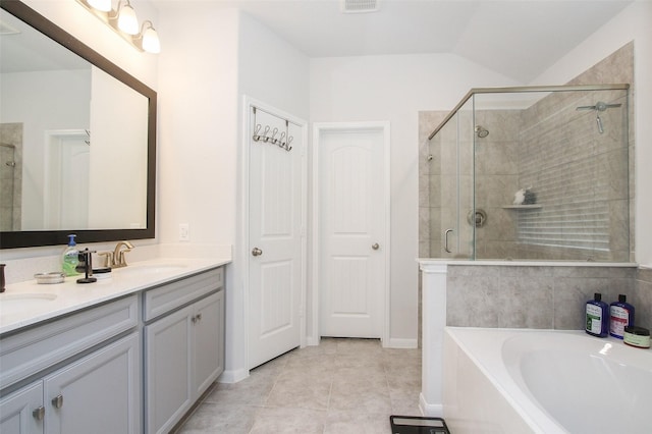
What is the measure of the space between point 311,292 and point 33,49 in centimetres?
246

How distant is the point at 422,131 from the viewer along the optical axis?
2.88 meters

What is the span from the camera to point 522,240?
6.59 ft

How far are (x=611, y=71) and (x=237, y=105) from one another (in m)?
2.45

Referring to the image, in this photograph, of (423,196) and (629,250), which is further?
(423,196)

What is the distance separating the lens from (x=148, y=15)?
218 centimetres

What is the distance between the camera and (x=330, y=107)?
2.95m

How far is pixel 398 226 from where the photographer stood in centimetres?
289

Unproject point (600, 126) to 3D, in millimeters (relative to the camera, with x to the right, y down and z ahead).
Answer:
(1693, -556, 1831)

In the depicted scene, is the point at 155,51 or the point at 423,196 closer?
the point at 155,51

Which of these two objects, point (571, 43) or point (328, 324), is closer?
point (571, 43)

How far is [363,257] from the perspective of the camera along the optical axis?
301 centimetres

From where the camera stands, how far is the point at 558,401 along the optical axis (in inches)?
53.9

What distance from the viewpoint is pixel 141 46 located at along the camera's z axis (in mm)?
2061

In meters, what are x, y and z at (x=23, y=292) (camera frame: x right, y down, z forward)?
(-1.19, 0.30, 1.17)

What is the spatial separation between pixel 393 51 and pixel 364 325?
271 cm

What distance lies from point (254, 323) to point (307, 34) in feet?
8.15

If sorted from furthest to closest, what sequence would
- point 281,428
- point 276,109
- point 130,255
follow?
point 276,109, point 130,255, point 281,428

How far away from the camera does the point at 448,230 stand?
235cm

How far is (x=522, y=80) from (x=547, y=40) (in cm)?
56

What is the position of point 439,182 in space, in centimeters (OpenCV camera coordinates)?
(101, -30, 263)

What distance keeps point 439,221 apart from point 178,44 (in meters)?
2.56

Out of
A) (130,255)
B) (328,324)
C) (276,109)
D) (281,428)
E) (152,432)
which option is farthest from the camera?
(328,324)
